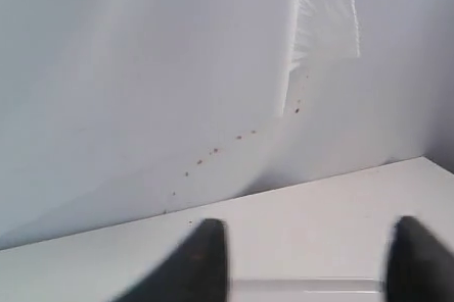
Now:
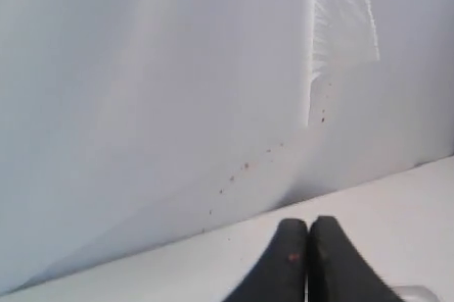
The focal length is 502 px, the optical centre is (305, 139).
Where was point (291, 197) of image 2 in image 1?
[259, 185]
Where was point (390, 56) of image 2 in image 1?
[369, 54]
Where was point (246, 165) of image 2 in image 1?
[216, 150]
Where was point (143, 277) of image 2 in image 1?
[101, 255]
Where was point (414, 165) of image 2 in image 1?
[383, 163]
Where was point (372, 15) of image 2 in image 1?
[355, 11]
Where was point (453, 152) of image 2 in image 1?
[422, 154]
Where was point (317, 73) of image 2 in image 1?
[296, 64]
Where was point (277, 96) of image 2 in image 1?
[254, 83]
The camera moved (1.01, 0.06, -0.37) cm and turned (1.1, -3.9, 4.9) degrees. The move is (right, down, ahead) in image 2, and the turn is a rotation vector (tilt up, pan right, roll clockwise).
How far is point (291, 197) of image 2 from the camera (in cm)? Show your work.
Match in image 1: (259, 185)
Lens distortion: small
With the camera's turn undone = (259, 185) rotated by (-1.1, 3.9, -4.9) degrees = (298, 197)
Disparity in x = 298 − 291 = 7 px, too small to triangulate
Depth ≈ 85.1 cm
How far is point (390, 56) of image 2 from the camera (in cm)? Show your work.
Match in image 1: (369, 54)
Lens distortion: small
With the camera's turn undone = (369, 54) rotated by (-1.1, 3.9, -4.9) degrees = (397, 56)
Disparity in x = 397 − 390 = 7 px, too small to triangulate
Depth ≈ 83.3 cm
